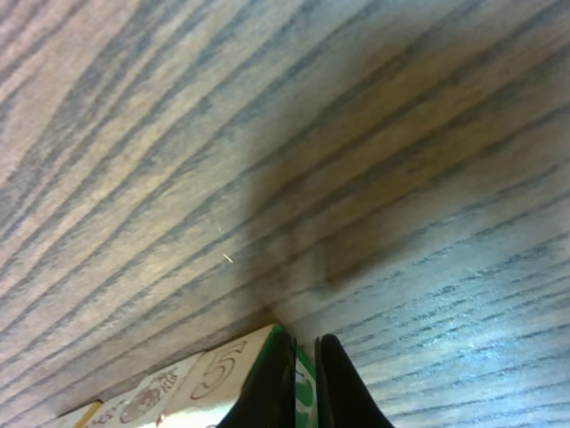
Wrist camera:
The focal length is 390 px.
Depth estimate for pixel [449, 77], please.
A: 16.3 cm B: 7.9 cm
B
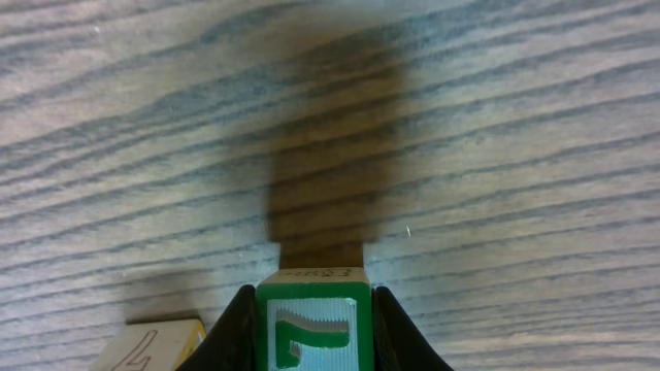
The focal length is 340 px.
Depth estimate for pixel [195, 112], please.
A: 9.7 cm B: 19.9 cm
A
